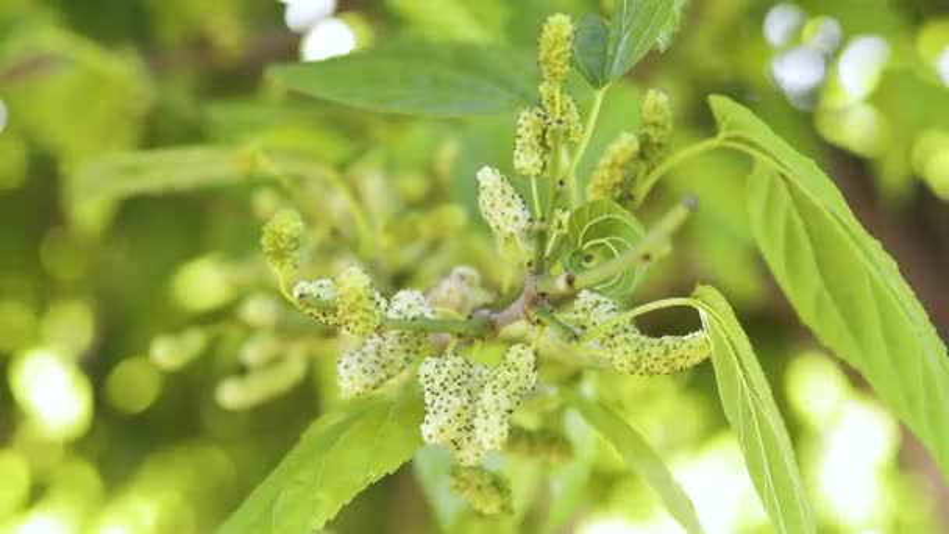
Query: How about the unripe mulberry at [636, 342], does it exceed 2 cm across? Reply YES or NO.
Result: NO
Query: How big is the unripe mulberry at [636, 342] along its longest side (cm)? Just the number.
Result: 2.6
Query: Please give distance of the sunlit leaf at [420, 80] from the green stem at [622, 259]. Measure in cm. Just the number.
Result: 11.7
